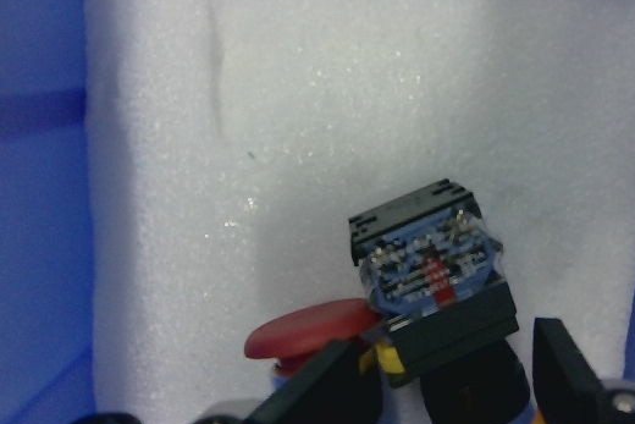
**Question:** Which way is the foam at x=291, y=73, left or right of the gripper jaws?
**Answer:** left

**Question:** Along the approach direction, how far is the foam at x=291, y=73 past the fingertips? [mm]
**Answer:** 34

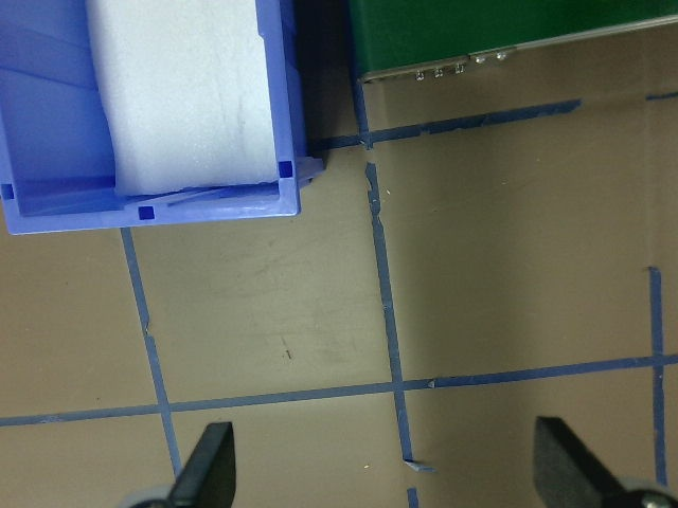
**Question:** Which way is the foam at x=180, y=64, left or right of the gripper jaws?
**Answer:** left

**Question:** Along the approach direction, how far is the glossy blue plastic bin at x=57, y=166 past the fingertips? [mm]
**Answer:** 211

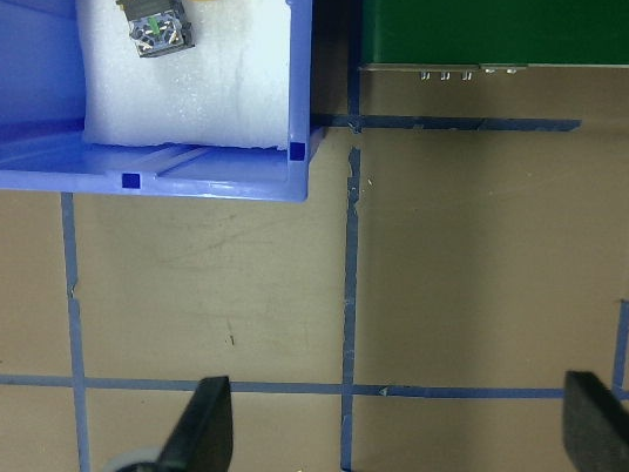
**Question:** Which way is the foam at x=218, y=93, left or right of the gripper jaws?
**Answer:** left

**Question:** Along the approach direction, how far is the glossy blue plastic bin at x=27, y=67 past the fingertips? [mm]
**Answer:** 214

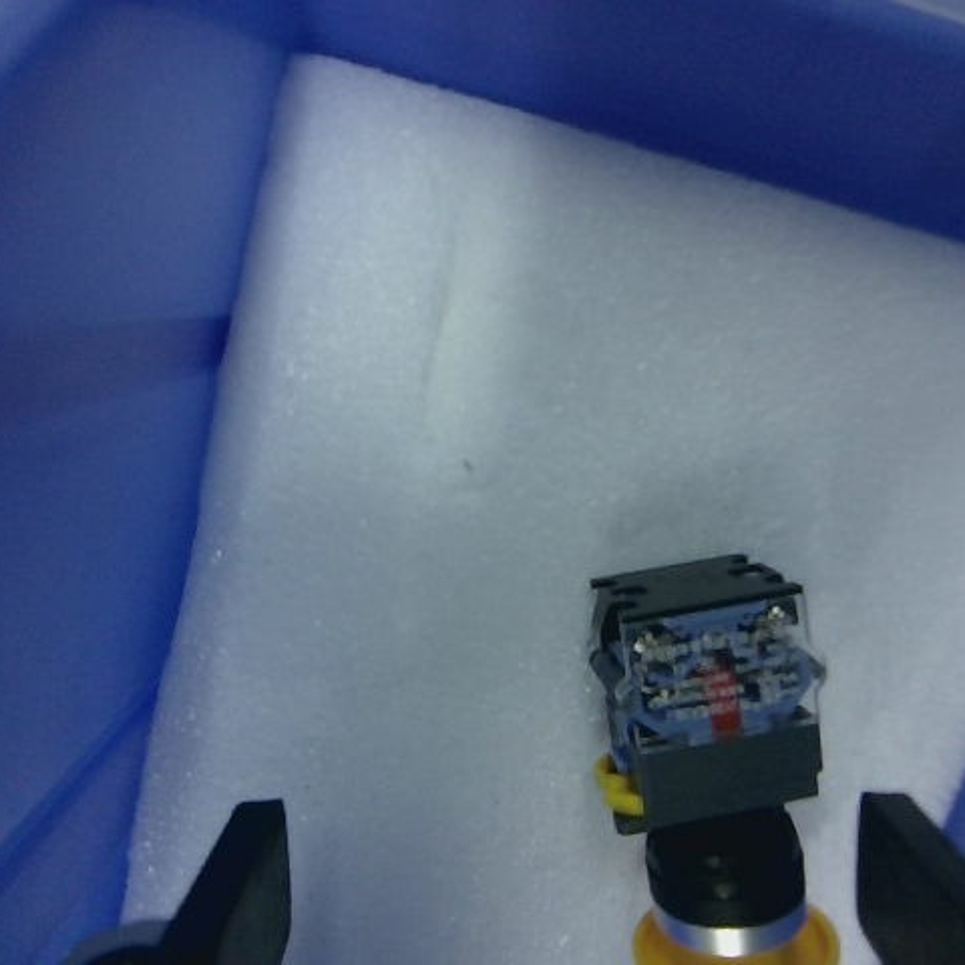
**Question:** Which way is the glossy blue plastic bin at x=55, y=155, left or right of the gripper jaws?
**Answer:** left

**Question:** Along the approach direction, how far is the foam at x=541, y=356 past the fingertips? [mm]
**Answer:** 46

